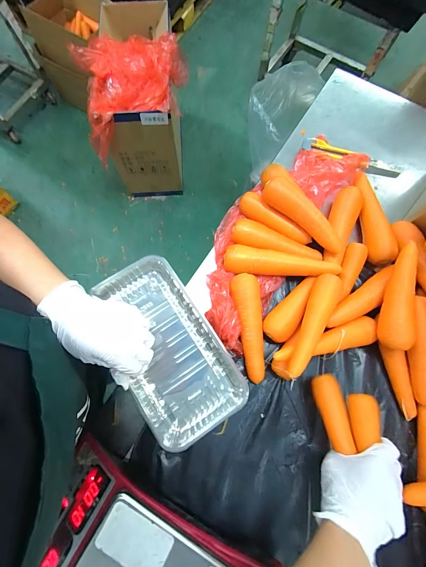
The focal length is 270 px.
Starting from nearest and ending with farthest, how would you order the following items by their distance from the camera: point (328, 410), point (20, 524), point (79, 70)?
point (20, 524) < point (328, 410) < point (79, 70)

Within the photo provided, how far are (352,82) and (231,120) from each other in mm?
1244

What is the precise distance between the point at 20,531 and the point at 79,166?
5.290ft

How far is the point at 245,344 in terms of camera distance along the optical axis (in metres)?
0.447

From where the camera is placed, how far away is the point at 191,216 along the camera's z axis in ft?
4.605

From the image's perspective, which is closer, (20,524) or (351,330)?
(20,524)

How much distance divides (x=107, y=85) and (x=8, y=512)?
1135 mm

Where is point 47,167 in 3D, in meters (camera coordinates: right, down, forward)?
(-0.936, -0.656, 1.465)

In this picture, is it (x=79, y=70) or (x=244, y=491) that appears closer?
(x=244, y=491)

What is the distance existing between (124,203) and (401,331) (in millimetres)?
1334

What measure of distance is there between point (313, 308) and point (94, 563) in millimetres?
415

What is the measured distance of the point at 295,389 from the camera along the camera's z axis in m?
0.464

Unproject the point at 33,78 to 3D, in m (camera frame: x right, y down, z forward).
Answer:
(-1.001, -1.147, 1.429)

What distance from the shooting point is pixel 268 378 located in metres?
0.464

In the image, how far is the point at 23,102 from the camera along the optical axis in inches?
56.81

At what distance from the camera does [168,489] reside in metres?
0.417

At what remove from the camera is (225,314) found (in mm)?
432

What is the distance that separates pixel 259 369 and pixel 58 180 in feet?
5.083

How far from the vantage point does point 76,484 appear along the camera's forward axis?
370 millimetres

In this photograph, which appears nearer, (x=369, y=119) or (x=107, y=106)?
(x=369, y=119)

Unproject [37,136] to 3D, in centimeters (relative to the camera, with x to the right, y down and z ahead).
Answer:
(-100.4, -84.6, 147.9)

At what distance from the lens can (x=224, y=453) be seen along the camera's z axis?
1.428ft

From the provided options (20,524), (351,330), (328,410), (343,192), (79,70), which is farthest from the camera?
(79,70)
